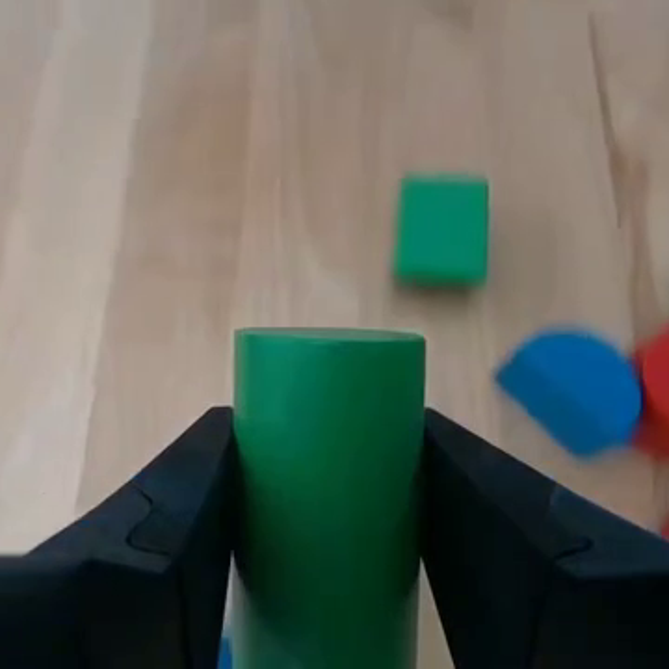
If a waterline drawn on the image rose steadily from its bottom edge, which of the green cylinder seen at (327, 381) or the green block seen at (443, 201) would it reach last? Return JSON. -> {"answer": "the green block"}
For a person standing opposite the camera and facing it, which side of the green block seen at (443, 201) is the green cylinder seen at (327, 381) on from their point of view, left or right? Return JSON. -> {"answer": "right"}
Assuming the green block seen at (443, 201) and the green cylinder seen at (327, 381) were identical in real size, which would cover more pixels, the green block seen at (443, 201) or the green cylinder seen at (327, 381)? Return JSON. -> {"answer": "the green cylinder"}
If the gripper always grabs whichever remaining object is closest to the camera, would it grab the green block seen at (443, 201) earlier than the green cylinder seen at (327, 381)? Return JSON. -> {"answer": "no"}
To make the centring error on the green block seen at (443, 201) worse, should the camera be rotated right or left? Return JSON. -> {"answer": "left"}
